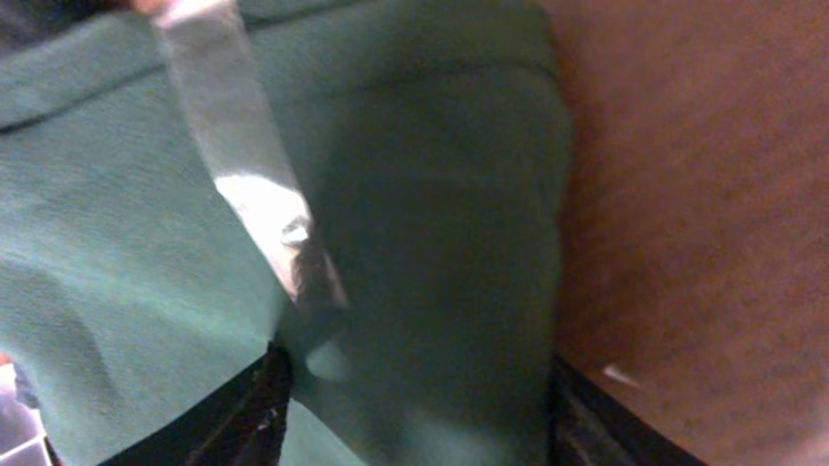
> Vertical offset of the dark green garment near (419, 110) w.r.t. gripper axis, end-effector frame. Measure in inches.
up: 2.3
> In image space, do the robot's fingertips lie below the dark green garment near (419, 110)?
yes
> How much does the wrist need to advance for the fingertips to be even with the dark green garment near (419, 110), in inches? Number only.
0.7
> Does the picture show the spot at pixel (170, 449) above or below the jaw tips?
below
